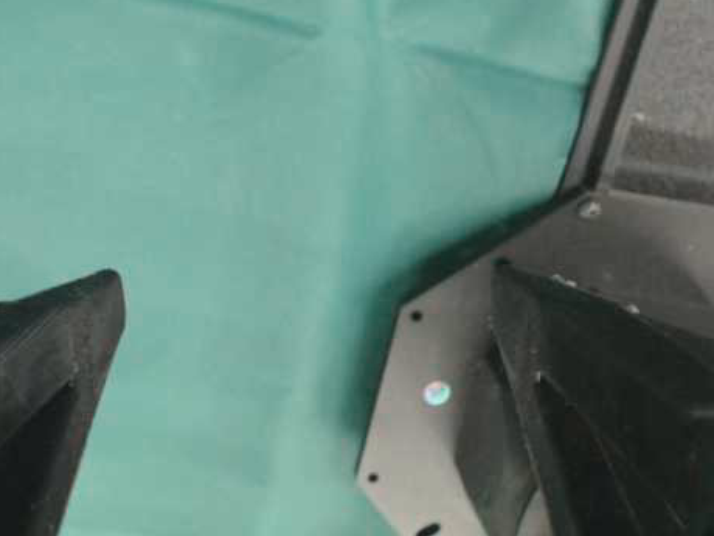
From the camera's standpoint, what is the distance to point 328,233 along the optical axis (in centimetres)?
40.5

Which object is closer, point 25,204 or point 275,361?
point 25,204

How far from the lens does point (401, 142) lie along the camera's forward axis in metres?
0.392

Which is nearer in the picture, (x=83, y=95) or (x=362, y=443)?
(x=83, y=95)

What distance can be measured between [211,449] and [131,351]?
0.060m

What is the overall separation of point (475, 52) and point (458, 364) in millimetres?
125

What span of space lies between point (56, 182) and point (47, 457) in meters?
0.266

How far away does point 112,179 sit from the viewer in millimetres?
385

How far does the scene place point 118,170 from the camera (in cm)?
38.4

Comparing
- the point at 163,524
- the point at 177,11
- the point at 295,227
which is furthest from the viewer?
the point at 163,524

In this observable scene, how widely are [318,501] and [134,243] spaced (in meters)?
0.150

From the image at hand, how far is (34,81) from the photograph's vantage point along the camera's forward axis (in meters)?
0.366

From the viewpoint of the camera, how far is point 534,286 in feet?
0.492

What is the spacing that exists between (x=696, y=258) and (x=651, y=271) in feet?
0.058

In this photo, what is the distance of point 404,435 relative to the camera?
42.7 cm

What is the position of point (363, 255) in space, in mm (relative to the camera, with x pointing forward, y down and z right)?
(411, -5, 3)

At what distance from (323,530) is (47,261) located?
0.588 feet

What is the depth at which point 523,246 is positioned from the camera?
1.298 ft

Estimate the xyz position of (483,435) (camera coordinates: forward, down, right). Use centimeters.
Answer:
(42.2, 7.0, 5.2)

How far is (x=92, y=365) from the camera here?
0.521 ft

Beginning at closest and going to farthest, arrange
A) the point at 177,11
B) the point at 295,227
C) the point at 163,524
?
the point at 177,11 < the point at 295,227 < the point at 163,524

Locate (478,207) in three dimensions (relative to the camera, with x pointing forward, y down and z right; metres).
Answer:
(0.407, -0.024, 0.049)
